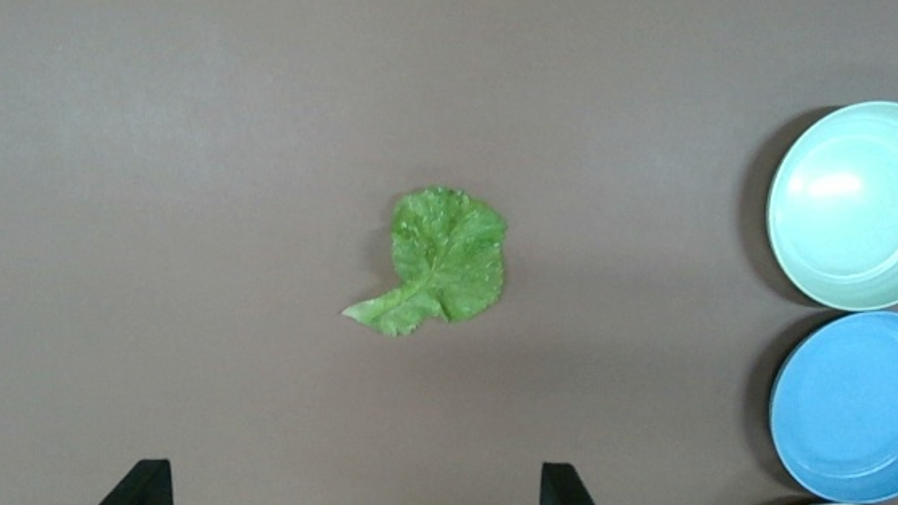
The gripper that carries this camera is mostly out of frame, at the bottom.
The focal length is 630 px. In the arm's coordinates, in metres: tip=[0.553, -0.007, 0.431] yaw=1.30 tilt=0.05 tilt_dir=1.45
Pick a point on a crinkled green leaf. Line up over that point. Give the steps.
Crinkled green leaf: pixel (445, 234)
Where the gripper would land: (362, 290)
Offset right in the picture ≈ 0.080 m
Offset up in the picture ≈ 0.052 m
Picture right, in the arm's axes = (cos(yaw), sin(yaw)) = (cos(1.30), sin(1.30)) = (0.267, 0.964)
Picture up, in the arm's axes = (-sin(yaw), cos(yaw)) = (-0.964, 0.267)
Move = offset right × picture right + offset up × picture up = 0.080 × (0.267, 0.964) + 0.052 × (-0.964, 0.267) = (-0.029, 0.091) m
Goal = tip + move = (0.553, -0.007) + (-0.029, 0.091) = (0.524, 0.084) m
Distance to move = √((-0.029)² + 0.091²) = 0.096 m
Lined up before the move (within 0.02 m)? 0.096 ≥ 0.02, so no
